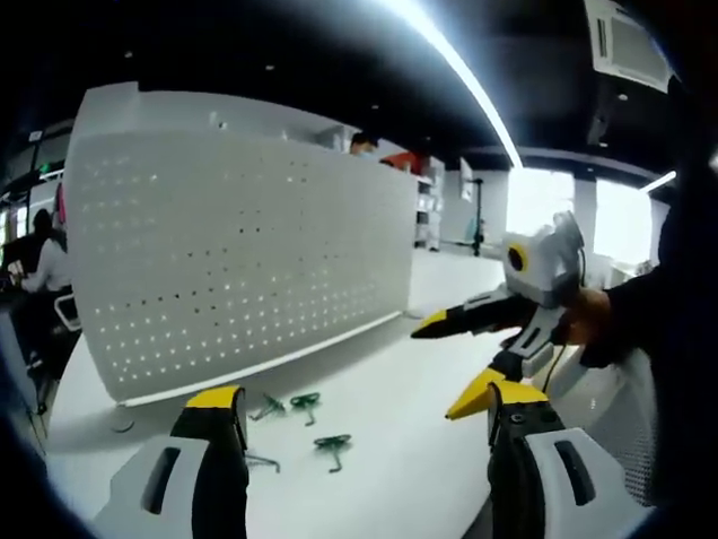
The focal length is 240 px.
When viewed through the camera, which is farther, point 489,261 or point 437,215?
point 437,215

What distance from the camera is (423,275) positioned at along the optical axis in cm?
111.7

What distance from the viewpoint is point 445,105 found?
2.67 meters

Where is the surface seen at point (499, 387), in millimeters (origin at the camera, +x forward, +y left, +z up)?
(91, -67, -56)

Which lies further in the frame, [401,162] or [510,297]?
[401,162]

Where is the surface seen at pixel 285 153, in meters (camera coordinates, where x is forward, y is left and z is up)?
(0.325, 0.114, 0.179)

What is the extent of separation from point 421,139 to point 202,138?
4410 millimetres

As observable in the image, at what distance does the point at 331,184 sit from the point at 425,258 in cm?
132.5

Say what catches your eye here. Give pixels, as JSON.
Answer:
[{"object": "air-conditioning vent", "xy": [630, 44]}, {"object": "bright strip light", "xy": [457, 66]}]

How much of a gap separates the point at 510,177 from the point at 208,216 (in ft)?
18.65

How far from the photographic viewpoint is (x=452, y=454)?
7.94 inches

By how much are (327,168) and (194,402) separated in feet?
1.29

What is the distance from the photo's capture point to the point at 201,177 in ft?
0.81

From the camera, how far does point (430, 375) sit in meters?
0.37

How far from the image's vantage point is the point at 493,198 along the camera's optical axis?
455.7cm

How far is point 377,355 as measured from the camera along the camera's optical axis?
433mm

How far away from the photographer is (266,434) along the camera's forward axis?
8.97 inches

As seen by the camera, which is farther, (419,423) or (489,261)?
(489,261)
